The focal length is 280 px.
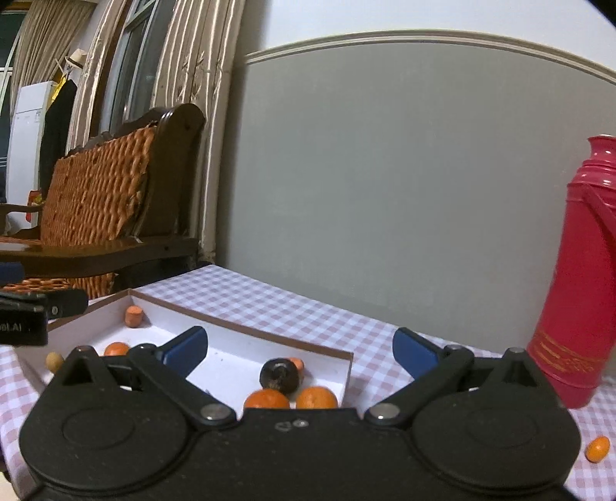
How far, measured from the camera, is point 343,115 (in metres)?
0.514

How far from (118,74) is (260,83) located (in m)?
1.659

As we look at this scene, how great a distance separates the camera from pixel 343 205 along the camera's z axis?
0.547 meters

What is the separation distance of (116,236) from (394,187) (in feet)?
2.050

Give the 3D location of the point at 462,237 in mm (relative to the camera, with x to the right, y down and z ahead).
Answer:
(274, -37, 432)

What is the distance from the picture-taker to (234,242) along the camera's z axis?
2.363 ft

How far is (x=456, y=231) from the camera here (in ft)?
1.433

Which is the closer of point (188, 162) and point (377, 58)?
point (377, 58)

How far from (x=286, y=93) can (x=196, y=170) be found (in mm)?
292

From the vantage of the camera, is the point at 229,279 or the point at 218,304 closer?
the point at 218,304

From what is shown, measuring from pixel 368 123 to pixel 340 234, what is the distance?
0.224 meters

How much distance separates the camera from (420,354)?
10.4 centimetres

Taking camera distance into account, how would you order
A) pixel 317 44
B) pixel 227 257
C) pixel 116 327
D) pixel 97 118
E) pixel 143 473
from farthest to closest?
pixel 97 118 → pixel 227 257 → pixel 317 44 → pixel 116 327 → pixel 143 473

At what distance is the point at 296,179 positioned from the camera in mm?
595

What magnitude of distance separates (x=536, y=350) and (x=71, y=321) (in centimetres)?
63.1

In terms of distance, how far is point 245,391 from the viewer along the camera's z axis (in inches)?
10.96

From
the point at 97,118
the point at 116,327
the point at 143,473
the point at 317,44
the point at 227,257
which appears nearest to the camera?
the point at 143,473

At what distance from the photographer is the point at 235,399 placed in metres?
0.264

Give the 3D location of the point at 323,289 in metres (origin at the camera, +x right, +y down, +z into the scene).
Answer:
(0.045, 0.061, 0.597)

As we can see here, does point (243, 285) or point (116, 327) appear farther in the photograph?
point (243, 285)

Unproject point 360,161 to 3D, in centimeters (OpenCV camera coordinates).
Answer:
(11.2, -18.6, 51.2)

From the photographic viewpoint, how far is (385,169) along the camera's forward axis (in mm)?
489
